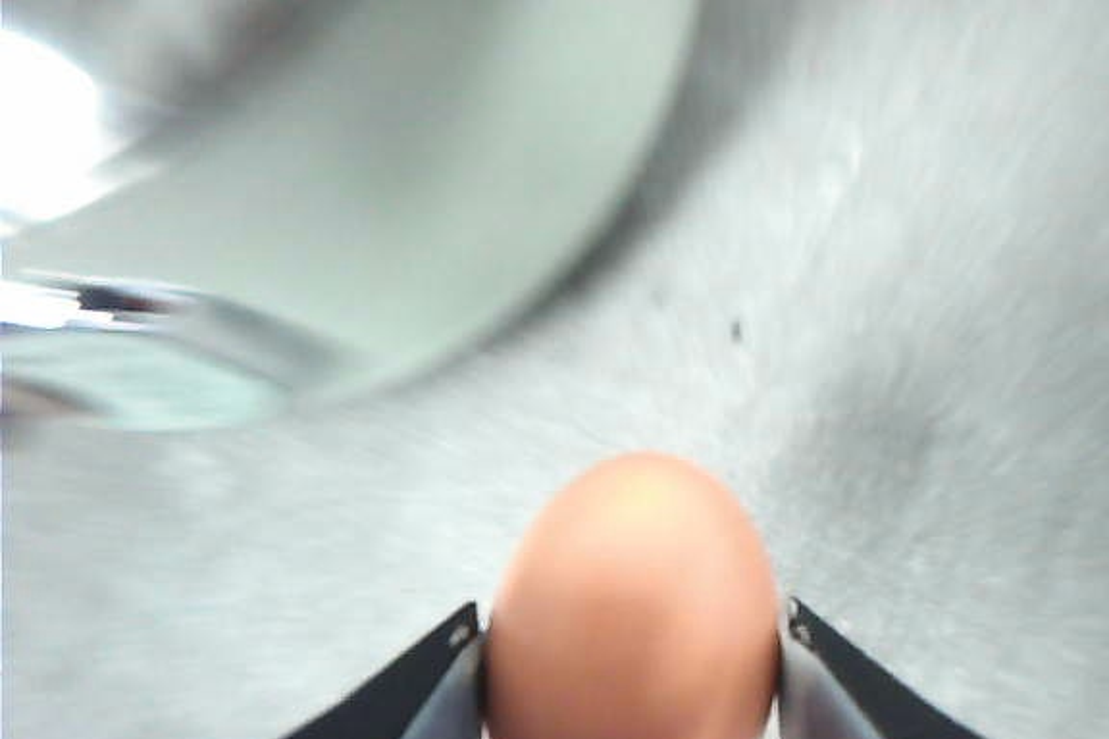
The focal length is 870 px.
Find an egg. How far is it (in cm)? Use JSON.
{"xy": [630, 651], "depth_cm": 10.5}
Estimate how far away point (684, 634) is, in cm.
10.7
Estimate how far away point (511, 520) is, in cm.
24.9
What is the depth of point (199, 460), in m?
0.265
